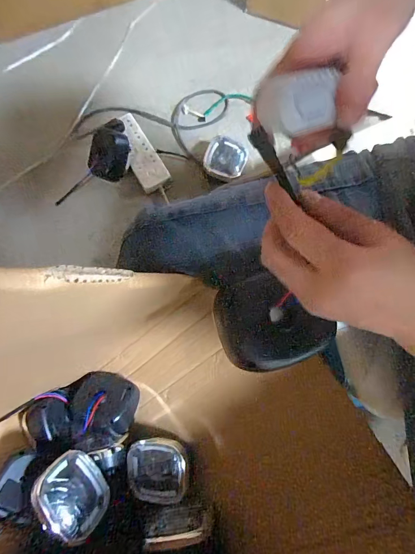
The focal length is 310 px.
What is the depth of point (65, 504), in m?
0.473
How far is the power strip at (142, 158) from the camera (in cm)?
83.5
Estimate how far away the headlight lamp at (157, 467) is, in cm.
58.5
